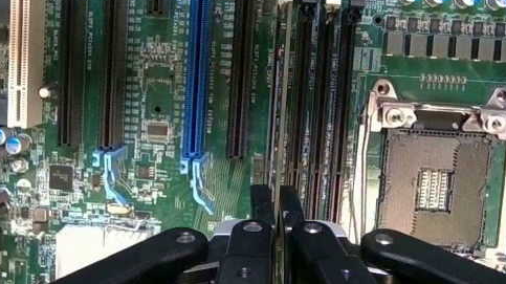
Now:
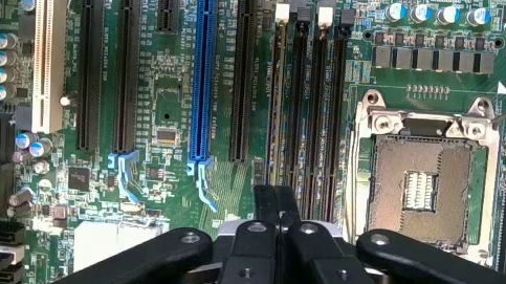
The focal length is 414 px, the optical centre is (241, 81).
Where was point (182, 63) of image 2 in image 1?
[175, 51]
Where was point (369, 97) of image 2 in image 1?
[379, 88]
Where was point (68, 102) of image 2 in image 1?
[48, 93]
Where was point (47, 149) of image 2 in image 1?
[26, 145]
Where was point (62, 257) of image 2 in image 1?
[43, 263]
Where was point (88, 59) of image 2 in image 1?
[70, 46]
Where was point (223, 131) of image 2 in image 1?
[220, 125]
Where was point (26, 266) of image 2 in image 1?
[4, 274]
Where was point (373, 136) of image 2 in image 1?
[384, 130]
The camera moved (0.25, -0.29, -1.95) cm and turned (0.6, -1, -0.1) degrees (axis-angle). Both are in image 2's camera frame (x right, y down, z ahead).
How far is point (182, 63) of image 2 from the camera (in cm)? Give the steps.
Match in image 1: (175, 51)
Lens distortion: small
With the camera's turn undone = (175, 51) rotated by (-0.6, 1, 0.1) degrees = (182, 55)
Shift in y = 55 - 63 = -8 px, too small to triangulate
Estimated depth ~ 22.0 cm
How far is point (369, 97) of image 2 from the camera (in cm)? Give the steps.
Match in image 1: (379, 88)
Lens distortion: small
With the camera's turn undone = (379, 88) rotated by (-0.6, 1, 0.1) degrees = (387, 93)
Shift in x = 387 - 369 = 18 px
Pixels from centre = 387 - 241 = 146 px
Depth = (focal length * move right - pixels from centre * move ahead) / shift = (414 * 0.25 - 146 * (-1.95)) / 18 = (103.5 - (-284.7)) / 18 = 388.2 / 18 = 21.6 cm
